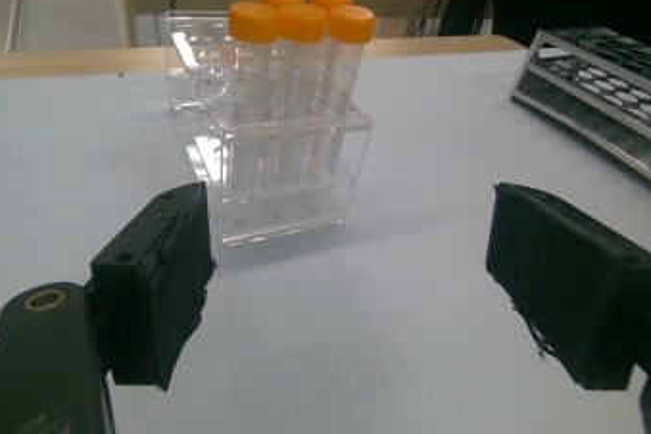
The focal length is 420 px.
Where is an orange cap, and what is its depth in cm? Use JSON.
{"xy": [252, 16], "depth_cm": 16.7}
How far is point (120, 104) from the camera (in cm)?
32.4
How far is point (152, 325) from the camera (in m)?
0.068
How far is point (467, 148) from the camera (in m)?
0.350
